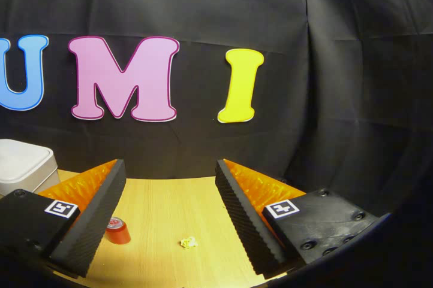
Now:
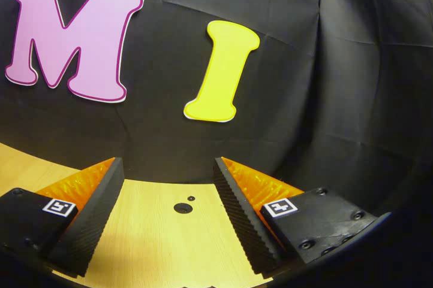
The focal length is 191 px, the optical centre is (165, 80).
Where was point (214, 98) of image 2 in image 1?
[238, 105]
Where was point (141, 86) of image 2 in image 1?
[184, 105]
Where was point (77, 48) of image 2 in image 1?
[135, 86]
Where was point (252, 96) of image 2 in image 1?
[264, 98]
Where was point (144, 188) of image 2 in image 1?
[197, 181]
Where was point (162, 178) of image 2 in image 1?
[208, 171]
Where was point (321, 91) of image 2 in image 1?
[318, 85]
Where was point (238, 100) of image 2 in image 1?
[255, 103]
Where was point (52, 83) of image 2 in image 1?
[117, 114]
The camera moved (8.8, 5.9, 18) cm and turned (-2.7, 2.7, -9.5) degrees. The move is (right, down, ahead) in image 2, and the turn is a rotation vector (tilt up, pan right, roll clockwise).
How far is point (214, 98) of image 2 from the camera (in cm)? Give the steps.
Same point in image 1: (238, 105)
Lens distortion: too large to triangulate
Depth ≈ 50.8 cm
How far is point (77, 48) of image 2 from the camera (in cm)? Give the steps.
Same point in image 1: (135, 86)
Lens distortion: too large to triangulate
Depth ≈ 41.9 cm
